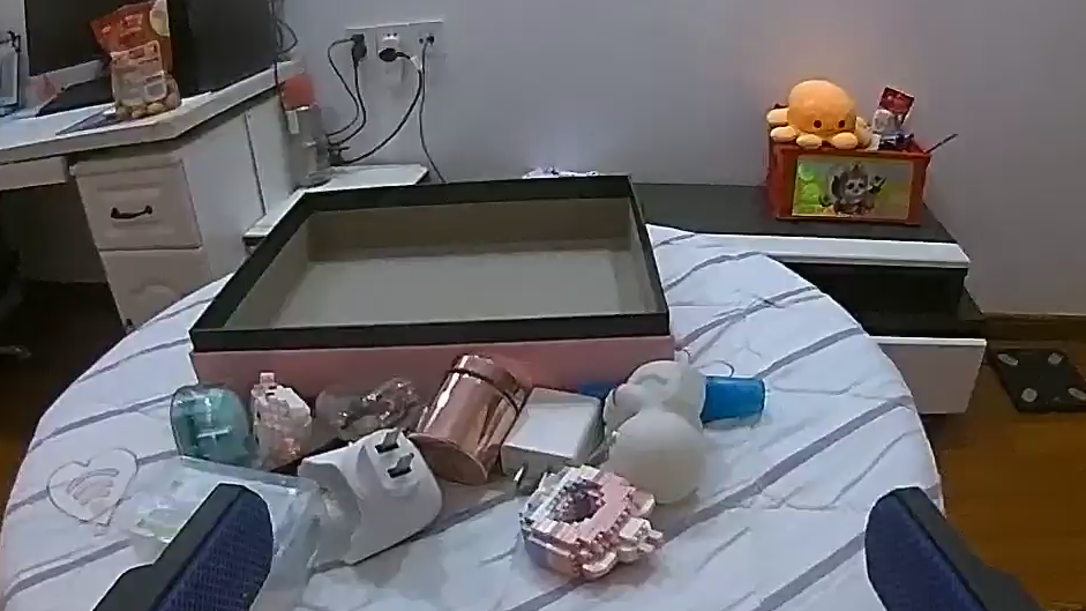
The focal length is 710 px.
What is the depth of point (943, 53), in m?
1.409
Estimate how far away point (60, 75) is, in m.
1.633
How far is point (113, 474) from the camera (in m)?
0.346
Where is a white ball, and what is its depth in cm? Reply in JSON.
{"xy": [657, 452], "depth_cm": 31.9}
